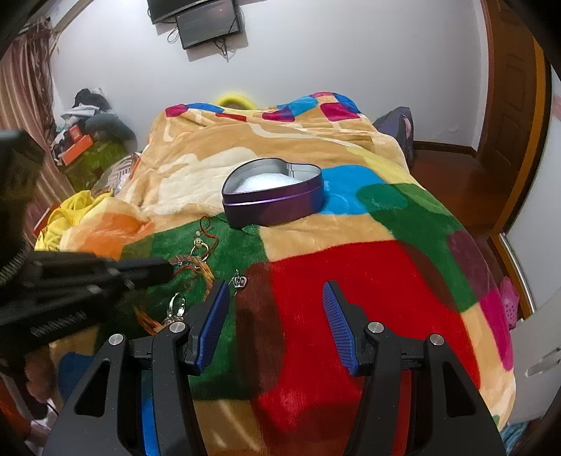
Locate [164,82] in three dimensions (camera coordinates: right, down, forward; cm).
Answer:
(-77.8, -107.2, 113.3)

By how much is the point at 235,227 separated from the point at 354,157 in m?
0.190

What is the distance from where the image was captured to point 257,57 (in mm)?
1038

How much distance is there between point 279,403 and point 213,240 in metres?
0.150

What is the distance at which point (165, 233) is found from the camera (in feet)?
0.723

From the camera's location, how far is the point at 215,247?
7.48 inches

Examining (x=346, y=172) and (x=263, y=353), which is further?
(x=346, y=172)

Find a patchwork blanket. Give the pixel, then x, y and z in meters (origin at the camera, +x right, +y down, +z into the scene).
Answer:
(367, 280), at (0.064, 0.033, 0.134)

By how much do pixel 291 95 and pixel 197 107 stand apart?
2.701ft

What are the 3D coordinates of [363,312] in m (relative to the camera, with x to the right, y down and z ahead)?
(0.039, 0.035, 0.084)

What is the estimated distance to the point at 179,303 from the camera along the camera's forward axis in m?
0.147

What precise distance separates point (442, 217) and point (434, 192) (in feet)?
3.852

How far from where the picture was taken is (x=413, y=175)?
1.157 meters

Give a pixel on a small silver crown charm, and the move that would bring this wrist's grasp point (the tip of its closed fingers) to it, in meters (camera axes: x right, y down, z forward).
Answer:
(240, 280), offset (-0.026, 0.000, 0.028)

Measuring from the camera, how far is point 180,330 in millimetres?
69

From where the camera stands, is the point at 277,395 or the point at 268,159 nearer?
the point at 277,395

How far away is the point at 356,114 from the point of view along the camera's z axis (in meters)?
0.582

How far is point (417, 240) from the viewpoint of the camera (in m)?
0.157

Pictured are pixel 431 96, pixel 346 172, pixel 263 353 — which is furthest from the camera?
pixel 431 96
